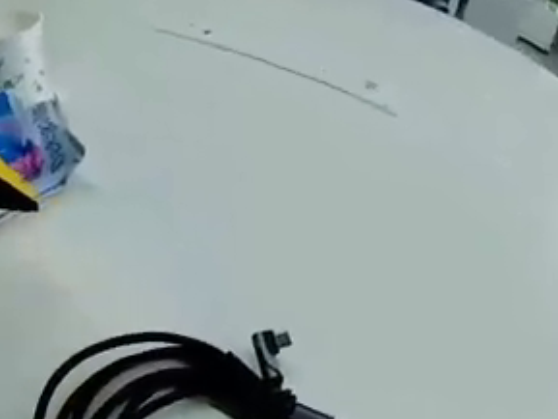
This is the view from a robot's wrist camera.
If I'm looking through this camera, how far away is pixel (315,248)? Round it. around 24 centimetres
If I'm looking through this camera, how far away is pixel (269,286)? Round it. around 22 centimetres
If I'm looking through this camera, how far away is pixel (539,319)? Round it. around 24 centimetres
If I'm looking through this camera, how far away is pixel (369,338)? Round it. around 21 centimetres
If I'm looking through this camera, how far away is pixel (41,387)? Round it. around 15 centimetres
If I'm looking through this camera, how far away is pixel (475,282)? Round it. around 25 centimetres
